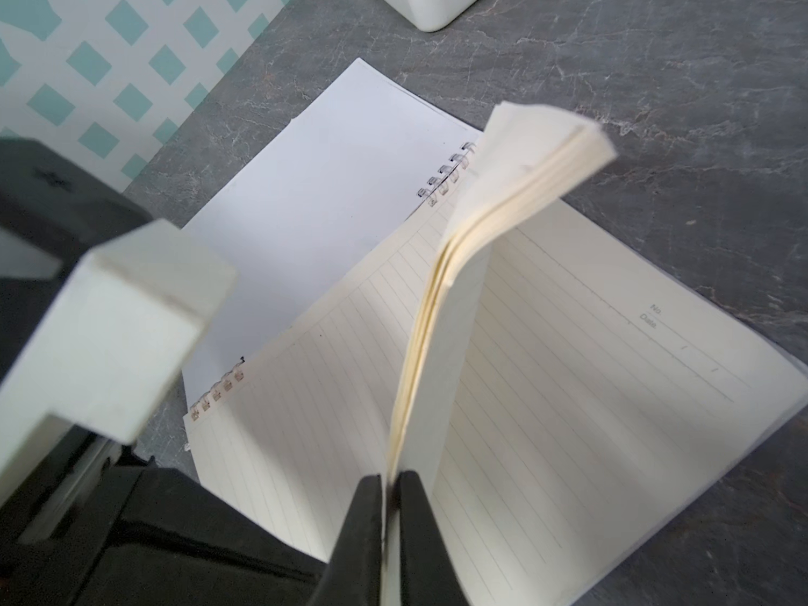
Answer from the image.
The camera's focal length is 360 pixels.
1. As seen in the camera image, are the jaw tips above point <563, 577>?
yes
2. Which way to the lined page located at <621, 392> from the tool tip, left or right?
right
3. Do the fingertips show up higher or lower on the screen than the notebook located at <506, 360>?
lower
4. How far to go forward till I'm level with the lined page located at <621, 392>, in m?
0.061 m
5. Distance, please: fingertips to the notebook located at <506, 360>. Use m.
0.102 m
